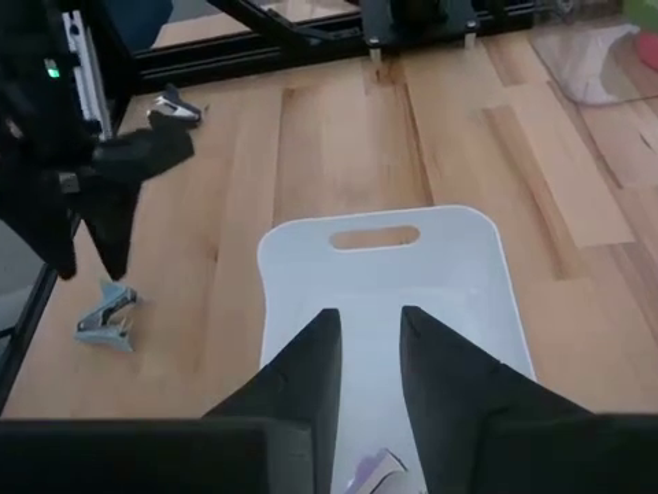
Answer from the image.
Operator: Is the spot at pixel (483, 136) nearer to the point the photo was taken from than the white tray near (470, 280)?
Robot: nope
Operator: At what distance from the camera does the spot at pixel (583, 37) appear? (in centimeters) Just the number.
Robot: 46.9
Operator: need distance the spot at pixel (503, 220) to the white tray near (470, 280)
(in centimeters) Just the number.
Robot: 7.9
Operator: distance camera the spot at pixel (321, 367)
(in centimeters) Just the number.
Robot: 7.4
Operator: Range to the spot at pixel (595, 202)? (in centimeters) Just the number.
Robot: 34.3
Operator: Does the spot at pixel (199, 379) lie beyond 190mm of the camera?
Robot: yep
